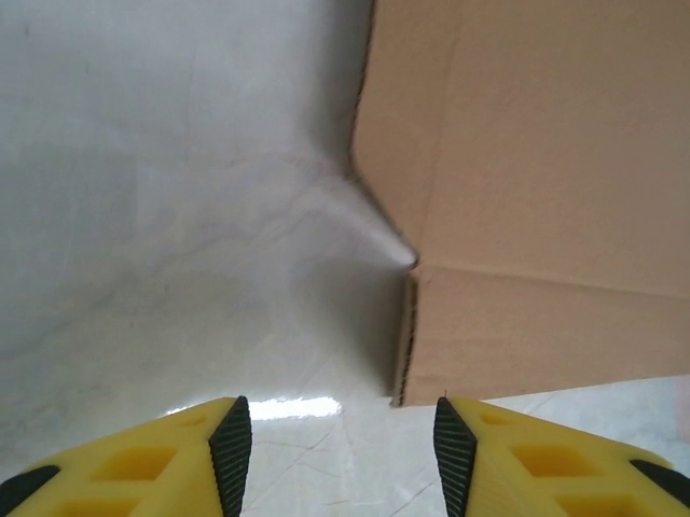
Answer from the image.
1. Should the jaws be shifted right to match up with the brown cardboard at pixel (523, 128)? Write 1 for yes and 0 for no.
1
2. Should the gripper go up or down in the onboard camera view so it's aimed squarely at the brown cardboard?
Up.
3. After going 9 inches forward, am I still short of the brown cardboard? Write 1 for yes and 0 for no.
0
